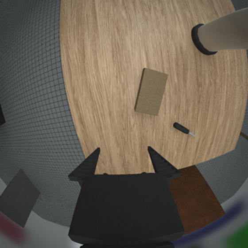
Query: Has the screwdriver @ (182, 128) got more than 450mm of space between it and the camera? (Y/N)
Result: N
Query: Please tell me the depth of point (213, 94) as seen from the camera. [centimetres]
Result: 23.5
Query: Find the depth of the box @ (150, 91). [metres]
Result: 0.214
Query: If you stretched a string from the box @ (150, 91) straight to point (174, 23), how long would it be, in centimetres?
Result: 19.7
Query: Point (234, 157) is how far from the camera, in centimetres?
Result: 126.6
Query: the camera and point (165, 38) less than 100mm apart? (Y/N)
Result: N
